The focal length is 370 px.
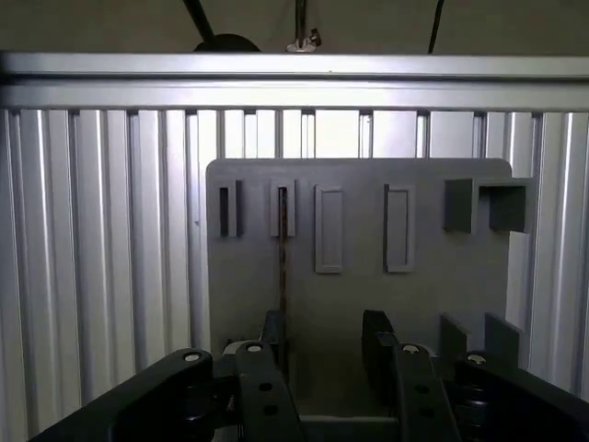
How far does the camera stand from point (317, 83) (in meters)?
0.246

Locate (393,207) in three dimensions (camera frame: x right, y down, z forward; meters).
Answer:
(0.064, -0.011, 0.238)

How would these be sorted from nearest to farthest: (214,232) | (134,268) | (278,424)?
1. (278,424)
2. (214,232)
3. (134,268)

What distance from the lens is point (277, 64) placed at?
0.795 feet

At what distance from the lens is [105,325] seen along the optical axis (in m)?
0.257

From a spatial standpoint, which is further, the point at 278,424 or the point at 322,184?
the point at 322,184

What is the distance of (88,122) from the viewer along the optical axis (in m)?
0.245

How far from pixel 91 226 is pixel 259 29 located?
3.069 ft

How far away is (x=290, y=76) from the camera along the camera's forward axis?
0.246 metres

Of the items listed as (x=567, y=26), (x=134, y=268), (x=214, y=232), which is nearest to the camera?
(x=214, y=232)

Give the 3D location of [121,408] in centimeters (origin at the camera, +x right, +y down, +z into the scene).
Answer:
(-3.8, 4.1, 8.0)

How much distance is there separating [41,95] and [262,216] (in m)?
0.170

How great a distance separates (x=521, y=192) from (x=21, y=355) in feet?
1.151

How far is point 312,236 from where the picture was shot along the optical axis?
0.243 metres

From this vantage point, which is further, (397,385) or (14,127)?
(14,127)

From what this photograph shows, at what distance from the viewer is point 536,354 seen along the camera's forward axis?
261 millimetres

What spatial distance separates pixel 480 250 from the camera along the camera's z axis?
9.76 inches

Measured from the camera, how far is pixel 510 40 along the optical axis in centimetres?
99.5

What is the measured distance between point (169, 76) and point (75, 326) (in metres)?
0.187

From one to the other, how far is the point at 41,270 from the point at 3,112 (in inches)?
4.32

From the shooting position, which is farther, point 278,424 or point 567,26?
point 567,26

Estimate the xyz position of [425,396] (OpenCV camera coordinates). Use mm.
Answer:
(30, 40, 83)

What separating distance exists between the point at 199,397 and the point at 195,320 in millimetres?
165
